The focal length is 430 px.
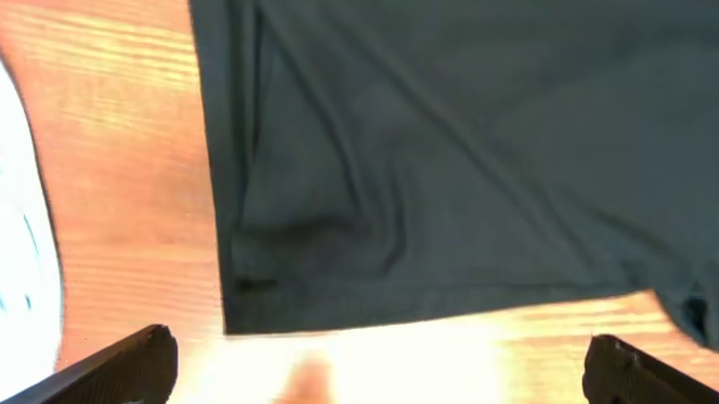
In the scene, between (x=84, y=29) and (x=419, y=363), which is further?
(x=419, y=363)

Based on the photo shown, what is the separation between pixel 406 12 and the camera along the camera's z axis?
322 mm

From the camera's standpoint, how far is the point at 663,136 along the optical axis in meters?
0.350

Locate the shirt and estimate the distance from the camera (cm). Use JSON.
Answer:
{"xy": [514, 132], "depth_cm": 34.3}

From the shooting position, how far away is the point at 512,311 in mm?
371

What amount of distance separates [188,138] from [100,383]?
283 millimetres

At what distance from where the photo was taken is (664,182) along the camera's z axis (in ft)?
1.173

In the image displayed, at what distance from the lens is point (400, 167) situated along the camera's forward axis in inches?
13.54

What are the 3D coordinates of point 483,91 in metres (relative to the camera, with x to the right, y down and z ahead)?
(0.100, -0.088, 0.336)

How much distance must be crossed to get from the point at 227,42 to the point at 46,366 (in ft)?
0.959

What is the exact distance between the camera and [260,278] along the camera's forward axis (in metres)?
0.355

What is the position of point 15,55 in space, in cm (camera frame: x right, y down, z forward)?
(-24.5, -10.4, 31.5)

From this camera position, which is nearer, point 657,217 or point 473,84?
point 473,84

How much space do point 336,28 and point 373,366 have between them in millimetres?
281

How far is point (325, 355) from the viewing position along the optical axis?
37.0cm

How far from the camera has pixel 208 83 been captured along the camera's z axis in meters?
0.325

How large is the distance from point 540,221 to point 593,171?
0.062 m

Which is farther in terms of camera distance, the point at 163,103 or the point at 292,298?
the point at 292,298
